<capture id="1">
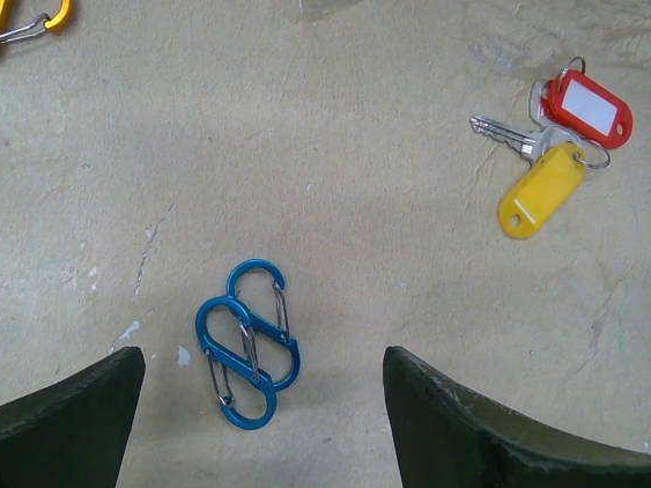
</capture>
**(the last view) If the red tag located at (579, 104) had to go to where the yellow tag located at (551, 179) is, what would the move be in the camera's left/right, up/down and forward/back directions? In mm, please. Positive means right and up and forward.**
[-14, -34, -3]

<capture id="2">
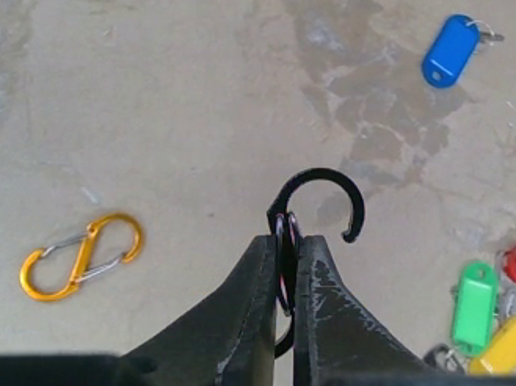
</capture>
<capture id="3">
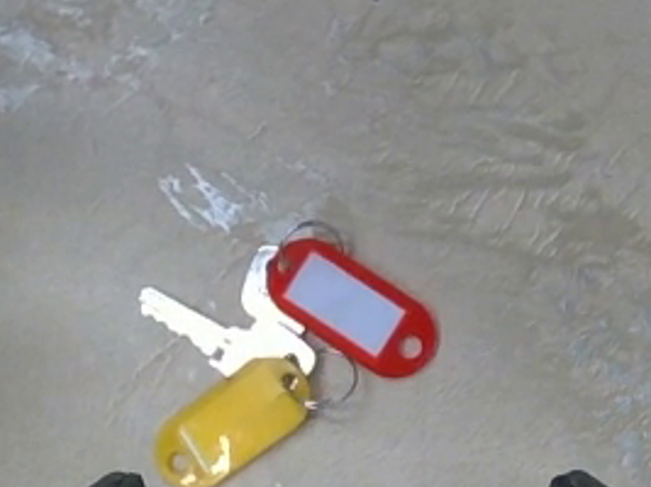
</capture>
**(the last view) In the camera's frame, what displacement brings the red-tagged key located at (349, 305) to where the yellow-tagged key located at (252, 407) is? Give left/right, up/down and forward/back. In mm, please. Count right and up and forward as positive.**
[-26, -27, +3]

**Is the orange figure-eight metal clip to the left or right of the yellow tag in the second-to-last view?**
left

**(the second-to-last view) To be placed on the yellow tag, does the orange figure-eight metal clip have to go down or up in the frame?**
down

